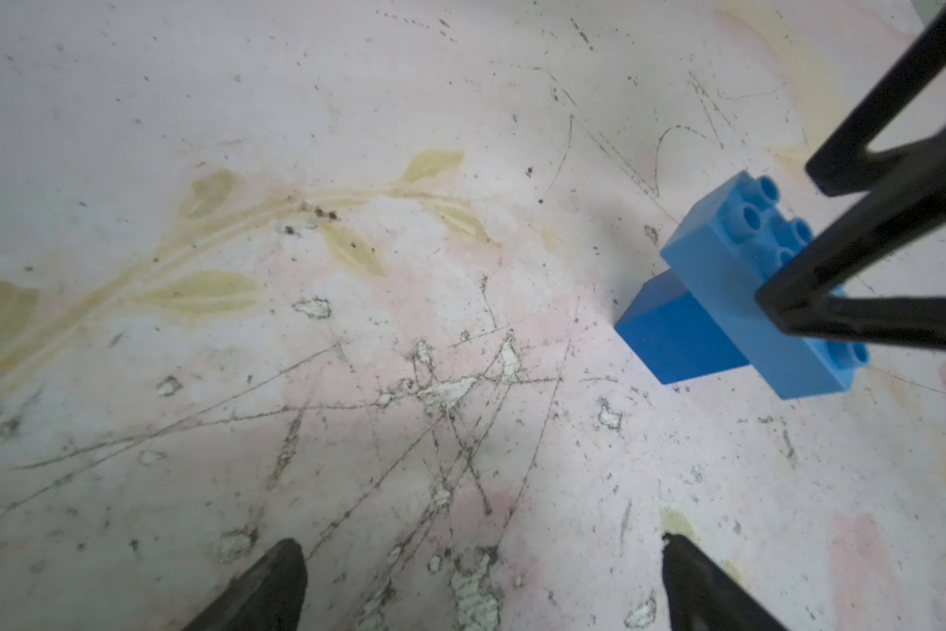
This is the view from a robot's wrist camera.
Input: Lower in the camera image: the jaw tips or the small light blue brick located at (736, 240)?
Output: The jaw tips.
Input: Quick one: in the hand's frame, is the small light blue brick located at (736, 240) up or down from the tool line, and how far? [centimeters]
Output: 6.1 cm up.
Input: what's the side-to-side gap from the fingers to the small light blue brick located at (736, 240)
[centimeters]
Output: 7.3 cm right.
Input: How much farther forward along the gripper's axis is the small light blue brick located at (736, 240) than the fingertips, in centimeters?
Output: Approx. 5.0 cm.
